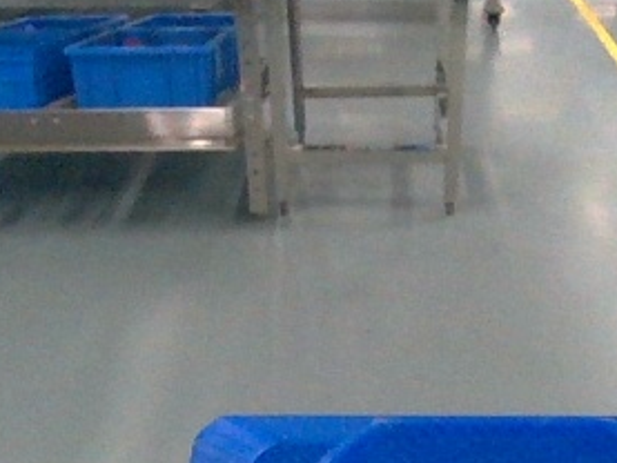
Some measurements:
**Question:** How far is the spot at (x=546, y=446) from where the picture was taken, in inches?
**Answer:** 2.7 in

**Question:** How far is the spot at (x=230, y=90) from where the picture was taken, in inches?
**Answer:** 97.4 in

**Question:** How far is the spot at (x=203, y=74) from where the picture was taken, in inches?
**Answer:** 88.6 in

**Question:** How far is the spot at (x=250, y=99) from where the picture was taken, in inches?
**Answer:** 93.9 in

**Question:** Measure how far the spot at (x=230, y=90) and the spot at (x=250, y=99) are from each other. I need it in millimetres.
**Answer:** 111 mm

